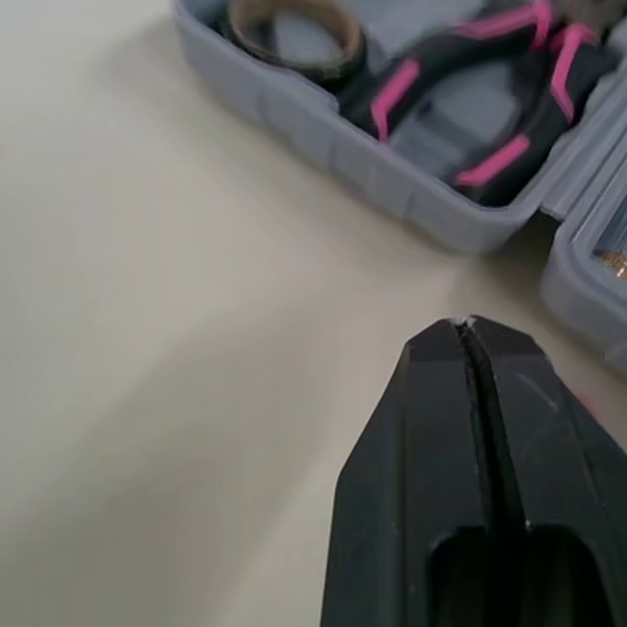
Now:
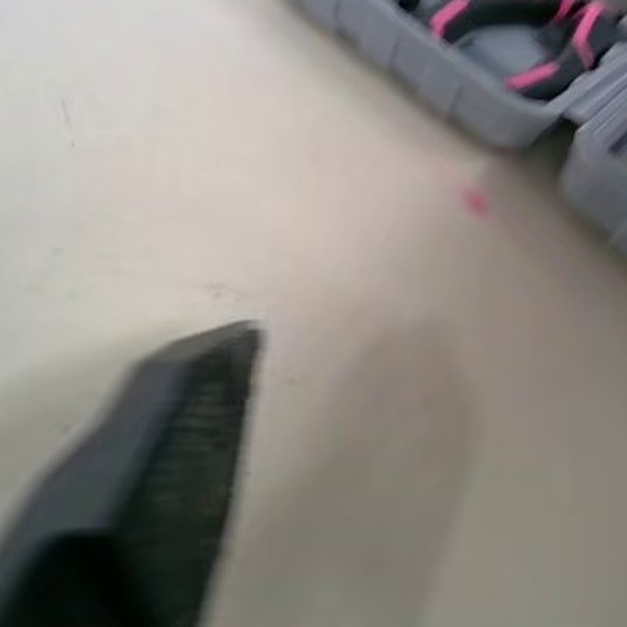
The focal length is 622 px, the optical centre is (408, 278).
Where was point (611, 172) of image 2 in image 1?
[598, 288]
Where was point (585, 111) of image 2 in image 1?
[564, 200]
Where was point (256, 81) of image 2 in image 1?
[173, 226]
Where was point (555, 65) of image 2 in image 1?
[525, 139]
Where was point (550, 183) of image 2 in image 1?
[532, 288]
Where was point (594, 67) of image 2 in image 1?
[576, 122]
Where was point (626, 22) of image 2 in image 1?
[615, 40]
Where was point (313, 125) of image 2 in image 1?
[243, 274]
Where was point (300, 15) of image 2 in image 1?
[224, 115]
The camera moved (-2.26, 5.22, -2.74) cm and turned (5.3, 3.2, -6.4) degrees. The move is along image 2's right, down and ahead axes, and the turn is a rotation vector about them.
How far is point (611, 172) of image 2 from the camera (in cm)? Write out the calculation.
In image 1: (598, 288)
Lens distortion: small
Corrected for the turn = (598, 288) rotated by (-5.3, -3.2, 6.4) degrees = (556, 364)
Shift in y = 364 − 172 = 192 px
Pixels from centre = 364 − 278 = 86 px
Depth = (focal length × move down − pixels from centre × move ahead) / shift = (622 × 5.22 − 86 × (-2.74)) / 192 = (3246.84 − (-235.64)) / 192 = 3482.48 / 192 = 18.1 cm
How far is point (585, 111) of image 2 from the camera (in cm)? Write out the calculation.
In image 1: (564, 200)
Lens distortion: small
Corrected for the turn = (564, 200) rotated by (-5.3, -3.2, 6.4) degrees = (531, 274)
Shift in y = 274 − 111 = 163 px
Pixels from centre = 274 − 278 = -4 px
Depth = (focal length × move down − pixels from centre × move ahead) / shift = (622 × 5.22 − (-4) × (-2.74)) / 163 = (3246.84 − 10.96) / 163 = 3235.88 / 163 = 19.9 cm
